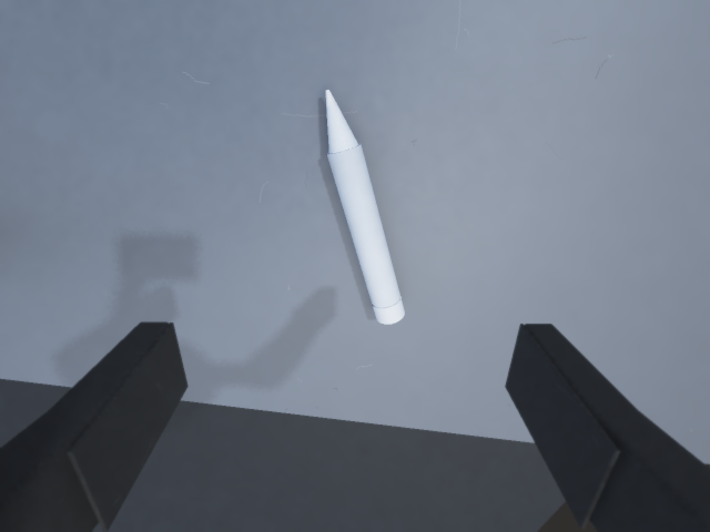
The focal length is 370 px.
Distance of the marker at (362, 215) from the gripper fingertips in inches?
4.2
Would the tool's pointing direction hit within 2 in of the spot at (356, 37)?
no
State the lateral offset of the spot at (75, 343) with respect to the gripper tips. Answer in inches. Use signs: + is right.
-7.1
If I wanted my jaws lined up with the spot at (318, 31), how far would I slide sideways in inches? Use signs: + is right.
-0.5
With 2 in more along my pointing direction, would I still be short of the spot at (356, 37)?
yes
